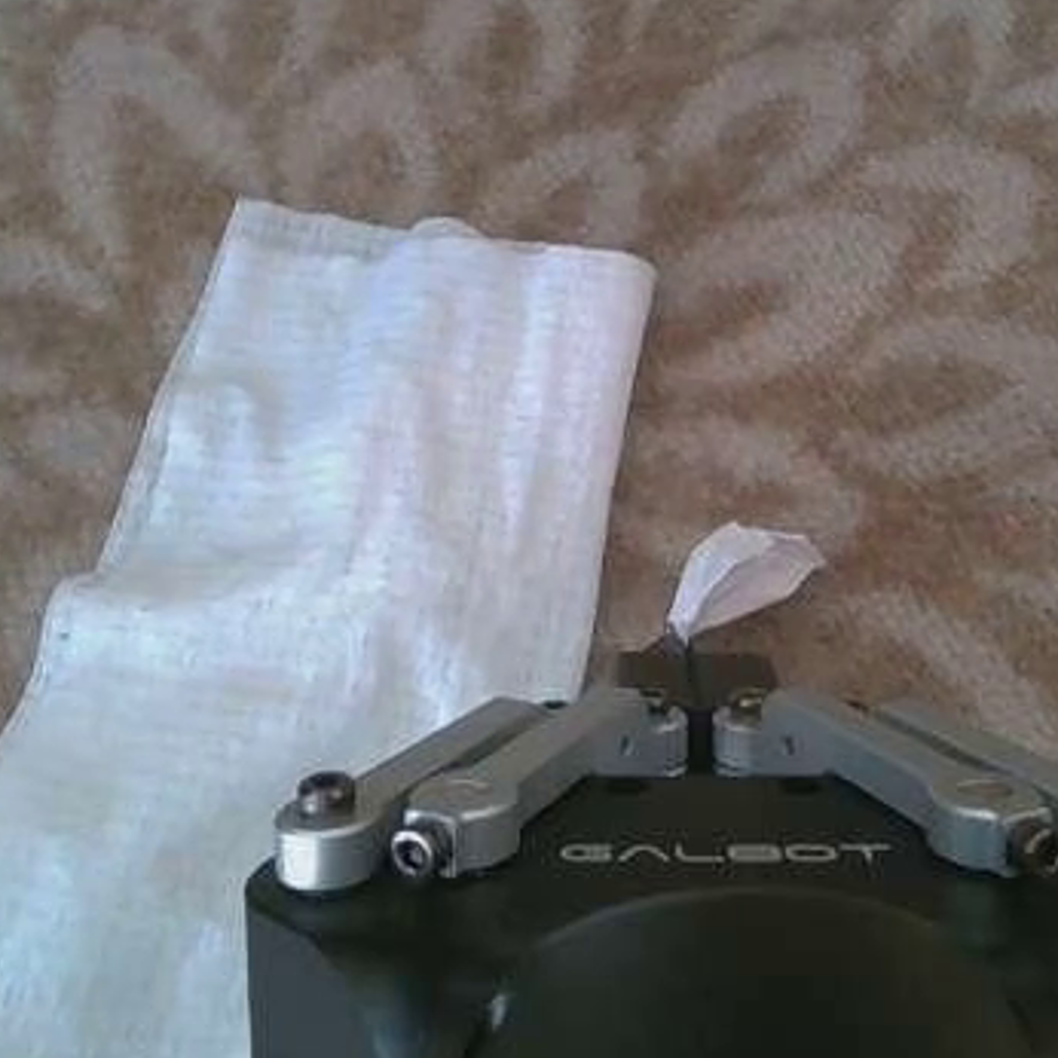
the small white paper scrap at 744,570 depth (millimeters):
237
